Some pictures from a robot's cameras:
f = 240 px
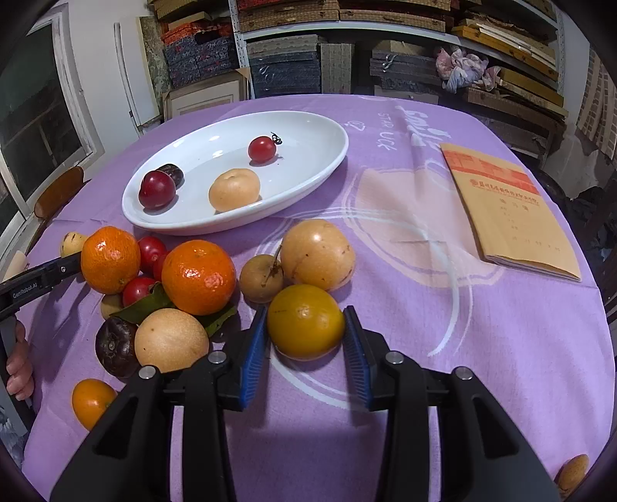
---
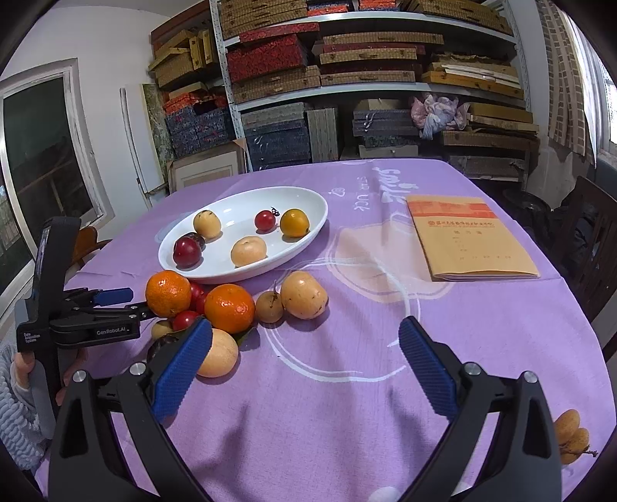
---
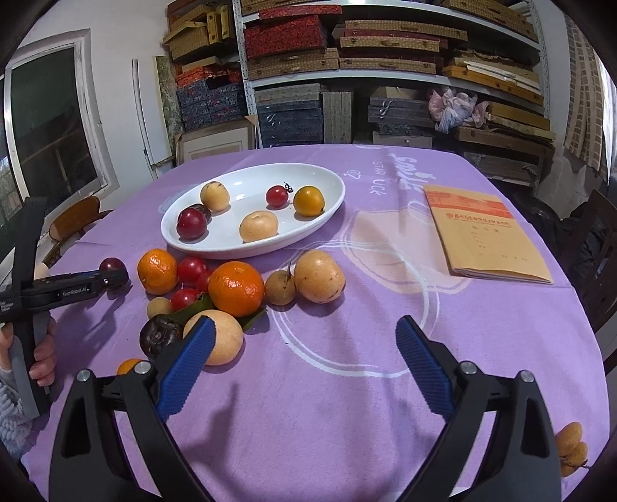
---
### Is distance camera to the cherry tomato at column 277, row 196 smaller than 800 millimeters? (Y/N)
Y

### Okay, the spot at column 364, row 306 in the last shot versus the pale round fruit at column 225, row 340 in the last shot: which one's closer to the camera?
the pale round fruit at column 225, row 340 in the last shot

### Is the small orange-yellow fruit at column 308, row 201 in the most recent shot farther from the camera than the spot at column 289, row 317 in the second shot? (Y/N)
Y

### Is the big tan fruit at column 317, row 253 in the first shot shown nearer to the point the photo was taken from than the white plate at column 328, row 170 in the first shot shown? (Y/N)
Y

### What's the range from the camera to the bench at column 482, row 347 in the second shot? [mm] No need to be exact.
143 millimeters

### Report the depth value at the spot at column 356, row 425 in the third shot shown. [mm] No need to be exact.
115 millimeters

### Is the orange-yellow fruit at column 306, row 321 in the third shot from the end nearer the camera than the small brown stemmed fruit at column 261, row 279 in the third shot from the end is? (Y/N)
Y

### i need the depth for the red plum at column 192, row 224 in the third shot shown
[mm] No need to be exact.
262 millimeters

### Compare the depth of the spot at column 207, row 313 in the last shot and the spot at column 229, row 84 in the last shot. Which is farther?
the spot at column 229, row 84 in the last shot

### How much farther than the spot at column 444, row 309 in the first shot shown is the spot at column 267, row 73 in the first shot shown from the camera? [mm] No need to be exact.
904 millimeters

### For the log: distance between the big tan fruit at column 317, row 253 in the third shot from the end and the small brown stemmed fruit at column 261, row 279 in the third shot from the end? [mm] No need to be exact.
35 millimeters

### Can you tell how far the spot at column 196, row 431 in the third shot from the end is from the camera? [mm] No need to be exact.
44 millimeters

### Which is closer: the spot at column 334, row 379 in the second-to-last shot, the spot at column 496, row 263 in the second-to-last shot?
the spot at column 334, row 379 in the second-to-last shot

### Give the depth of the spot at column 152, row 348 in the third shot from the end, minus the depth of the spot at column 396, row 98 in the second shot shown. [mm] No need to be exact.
-1028 millimeters

